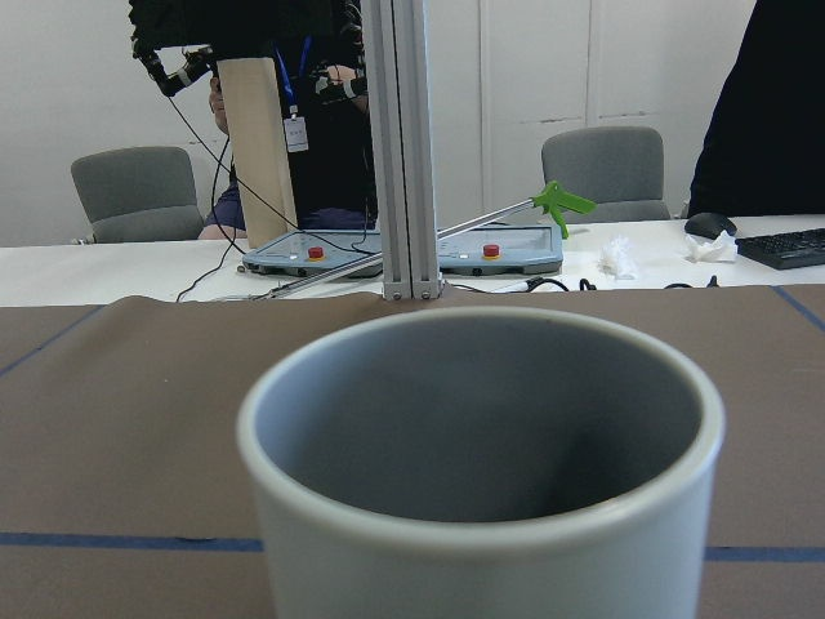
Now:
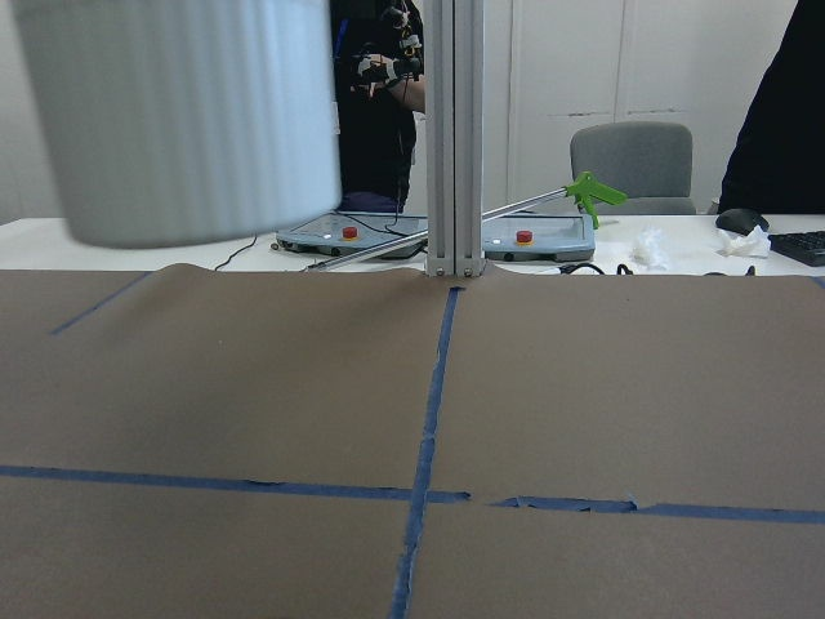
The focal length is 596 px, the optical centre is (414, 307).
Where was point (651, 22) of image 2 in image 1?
[617, 27]
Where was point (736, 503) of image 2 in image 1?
hidden
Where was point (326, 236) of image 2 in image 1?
[292, 257]
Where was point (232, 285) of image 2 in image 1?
[184, 318]
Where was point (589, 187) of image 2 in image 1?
[556, 197]
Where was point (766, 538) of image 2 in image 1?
[712, 581]
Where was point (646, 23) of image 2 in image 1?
[612, 29]
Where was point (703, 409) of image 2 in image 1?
hidden
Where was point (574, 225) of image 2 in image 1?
[543, 235]
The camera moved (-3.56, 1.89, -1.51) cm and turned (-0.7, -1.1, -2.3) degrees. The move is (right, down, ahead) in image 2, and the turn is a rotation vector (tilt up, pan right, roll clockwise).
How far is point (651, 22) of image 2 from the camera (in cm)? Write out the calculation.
In image 1: (617, 27)
Lens distortion: small
Corrected for the turn = (617, 27) rotated by (0.7, 1.1, 2.3) degrees = (642, 25)
Shift in x = 642 − 651 = -9 px, too small to triangulate
Depth ≈ 225.4 cm
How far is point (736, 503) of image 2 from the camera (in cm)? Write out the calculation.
In image 1: hidden, so can't triangulate
Depth ≈ 34.3 cm
